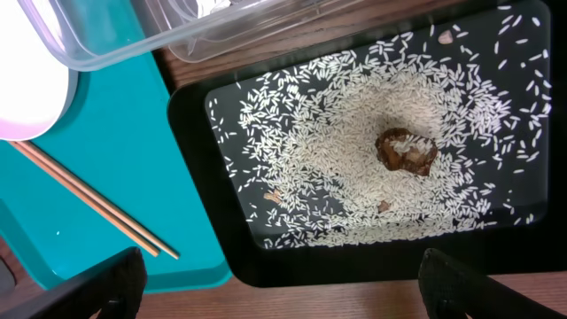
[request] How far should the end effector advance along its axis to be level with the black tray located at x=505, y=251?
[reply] Measured along the approach axis, the fingertips are short of the black tray located at x=505, y=251 by 10.2 cm.
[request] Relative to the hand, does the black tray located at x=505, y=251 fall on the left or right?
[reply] Horizontally, the black tray located at x=505, y=251 is offset from the gripper to the right.
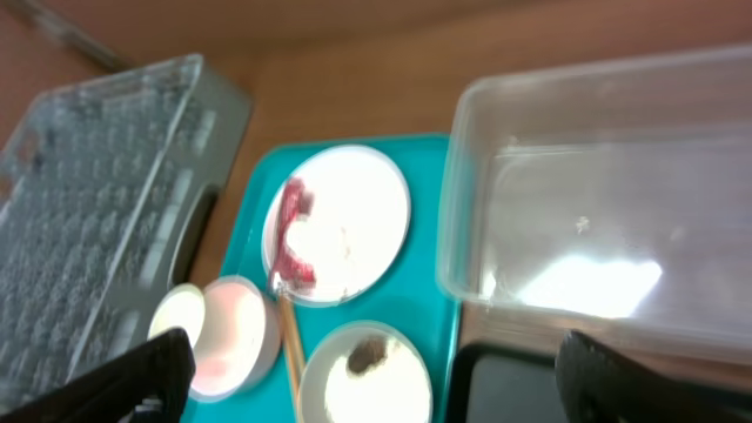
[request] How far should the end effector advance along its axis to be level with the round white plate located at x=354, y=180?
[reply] Measured along the approach axis, the fingertips are short of the round white plate located at x=354, y=180 by 36.1 cm.
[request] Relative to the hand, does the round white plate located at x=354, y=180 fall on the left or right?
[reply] Horizontally, the round white plate located at x=354, y=180 is offset from the gripper to the left.
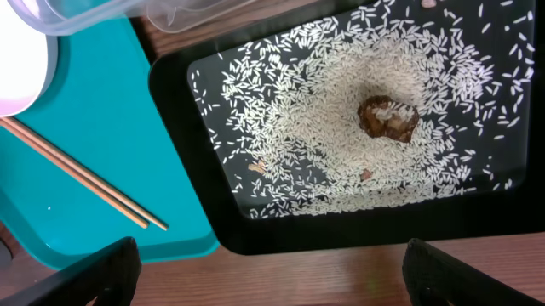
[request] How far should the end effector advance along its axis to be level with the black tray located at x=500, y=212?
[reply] Measured along the approach axis, the fingertips are short of the black tray located at x=500, y=212 by 10.7 cm.
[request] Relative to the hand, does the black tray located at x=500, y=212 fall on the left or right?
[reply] Horizontally, the black tray located at x=500, y=212 is offset from the gripper to the right.
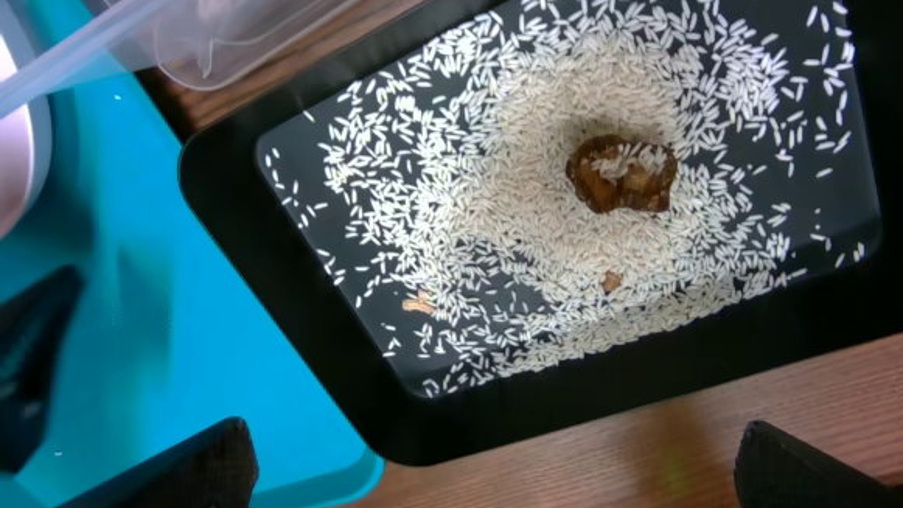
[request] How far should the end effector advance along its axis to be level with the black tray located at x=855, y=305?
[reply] Measured along the approach axis, the fingertips are short of the black tray located at x=855, y=305 by 12.3 cm.
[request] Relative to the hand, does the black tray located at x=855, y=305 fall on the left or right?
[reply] Horizontally, the black tray located at x=855, y=305 is offset from the gripper to the right.
